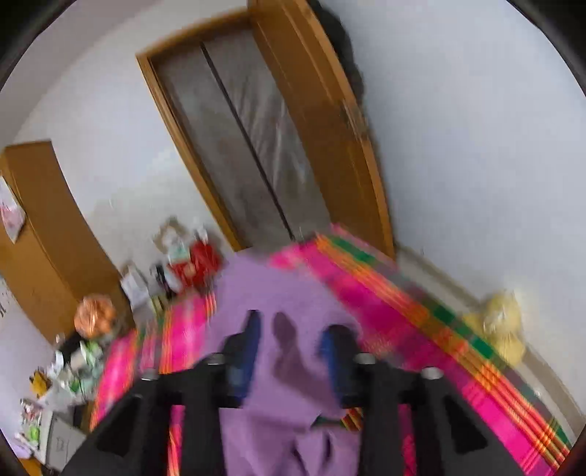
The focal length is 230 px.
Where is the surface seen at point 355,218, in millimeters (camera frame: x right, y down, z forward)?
(382, -232, 1290)

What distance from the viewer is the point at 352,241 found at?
46.3 cm

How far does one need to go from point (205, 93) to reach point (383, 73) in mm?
1312

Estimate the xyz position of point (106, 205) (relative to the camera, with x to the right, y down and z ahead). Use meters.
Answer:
(-1.352, -0.379, 1.203)

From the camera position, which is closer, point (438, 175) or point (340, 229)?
point (340, 229)

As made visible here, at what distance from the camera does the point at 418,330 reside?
0.798 feet

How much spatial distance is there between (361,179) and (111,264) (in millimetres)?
1848

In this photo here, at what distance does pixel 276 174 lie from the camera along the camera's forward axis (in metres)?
1.75

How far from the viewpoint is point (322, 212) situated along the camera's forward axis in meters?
2.00

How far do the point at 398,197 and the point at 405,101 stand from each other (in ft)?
1.86

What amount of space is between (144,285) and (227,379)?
1.80 m

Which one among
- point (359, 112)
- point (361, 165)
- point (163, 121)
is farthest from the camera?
point (163, 121)

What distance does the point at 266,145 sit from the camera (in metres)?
1.61

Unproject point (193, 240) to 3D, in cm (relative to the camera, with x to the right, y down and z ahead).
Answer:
(-61.4, -10.4, 132.0)

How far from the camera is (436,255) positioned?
102.3 cm

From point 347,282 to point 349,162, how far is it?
2.546ft

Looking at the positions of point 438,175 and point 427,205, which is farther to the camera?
point 427,205

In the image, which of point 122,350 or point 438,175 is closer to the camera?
point 122,350

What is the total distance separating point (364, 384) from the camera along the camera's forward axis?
0.07 meters

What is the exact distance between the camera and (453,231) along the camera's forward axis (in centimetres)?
81.0

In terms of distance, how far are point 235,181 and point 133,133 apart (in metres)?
0.90

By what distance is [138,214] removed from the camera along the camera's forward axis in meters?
1.32

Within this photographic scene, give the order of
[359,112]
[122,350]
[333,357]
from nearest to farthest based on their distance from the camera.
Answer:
1. [333,357]
2. [122,350]
3. [359,112]
